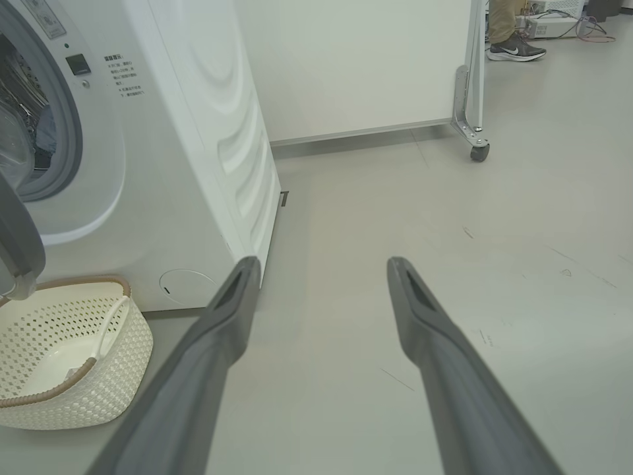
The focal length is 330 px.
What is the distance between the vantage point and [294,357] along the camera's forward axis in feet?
1.842

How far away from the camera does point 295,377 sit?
533 millimetres

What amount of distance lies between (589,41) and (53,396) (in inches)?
109.67

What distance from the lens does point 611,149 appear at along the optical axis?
95.3cm

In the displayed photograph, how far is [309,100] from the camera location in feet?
3.385

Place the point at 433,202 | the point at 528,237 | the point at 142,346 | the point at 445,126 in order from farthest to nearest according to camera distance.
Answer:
the point at 445,126
the point at 433,202
the point at 528,237
the point at 142,346

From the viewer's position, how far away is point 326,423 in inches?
18.33

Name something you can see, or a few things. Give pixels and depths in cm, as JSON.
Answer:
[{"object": "cream basket", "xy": [48, 357], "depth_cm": 61.3}, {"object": "white washing machine", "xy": [186, 152], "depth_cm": 43.6}]

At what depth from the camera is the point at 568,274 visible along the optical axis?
622 millimetres

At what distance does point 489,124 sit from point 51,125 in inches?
50.20

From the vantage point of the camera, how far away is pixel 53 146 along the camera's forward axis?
528mm

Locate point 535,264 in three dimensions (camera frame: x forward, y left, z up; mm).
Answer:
(654, -445, -56)

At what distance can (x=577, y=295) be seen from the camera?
0.581 m

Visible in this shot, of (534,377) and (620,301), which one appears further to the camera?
(620,301)

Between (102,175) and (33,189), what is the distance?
0.127 m

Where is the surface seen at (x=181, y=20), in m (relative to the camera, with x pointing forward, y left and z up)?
(0.464, 0.190, 0.306)

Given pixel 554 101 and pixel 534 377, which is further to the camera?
pixel 554 101

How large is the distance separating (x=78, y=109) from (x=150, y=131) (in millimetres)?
105
